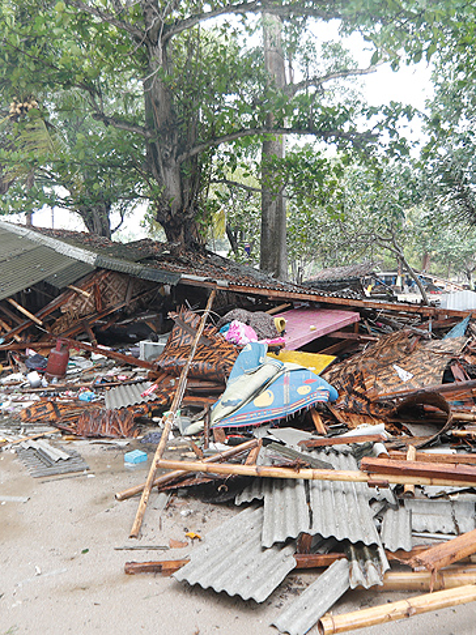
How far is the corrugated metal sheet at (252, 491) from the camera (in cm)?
363.2
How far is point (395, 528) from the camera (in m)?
3.066
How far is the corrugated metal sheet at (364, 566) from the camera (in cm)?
274.0
